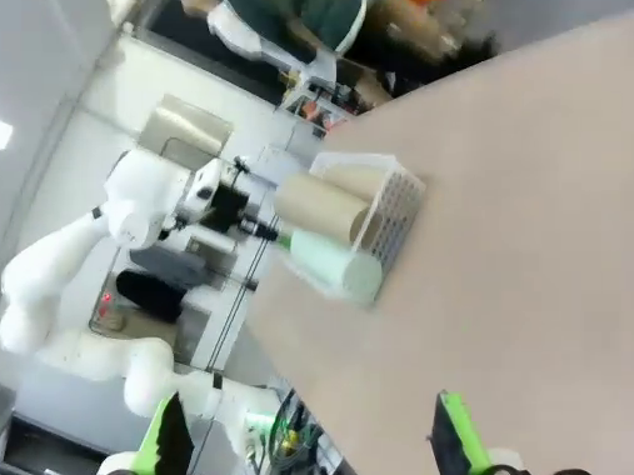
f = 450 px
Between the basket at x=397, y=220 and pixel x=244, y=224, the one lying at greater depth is pixel x=244, y=224.
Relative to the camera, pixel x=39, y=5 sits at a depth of 229 cm.
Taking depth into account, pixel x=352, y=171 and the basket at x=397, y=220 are 12 cm apart.
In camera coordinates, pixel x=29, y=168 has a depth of 345 cm.
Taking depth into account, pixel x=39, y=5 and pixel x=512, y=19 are 293 cm apart.
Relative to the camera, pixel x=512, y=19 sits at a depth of 229 cm.
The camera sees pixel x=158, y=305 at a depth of 411 cm.
